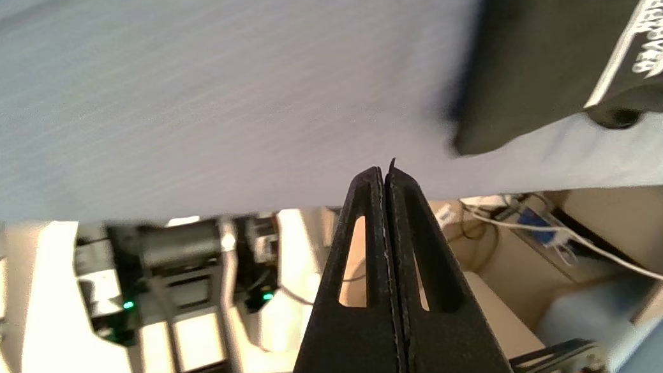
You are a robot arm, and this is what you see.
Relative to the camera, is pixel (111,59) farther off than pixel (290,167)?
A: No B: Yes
A
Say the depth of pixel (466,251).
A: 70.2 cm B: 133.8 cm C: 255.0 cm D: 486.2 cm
B
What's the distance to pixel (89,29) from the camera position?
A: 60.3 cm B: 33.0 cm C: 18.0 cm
C
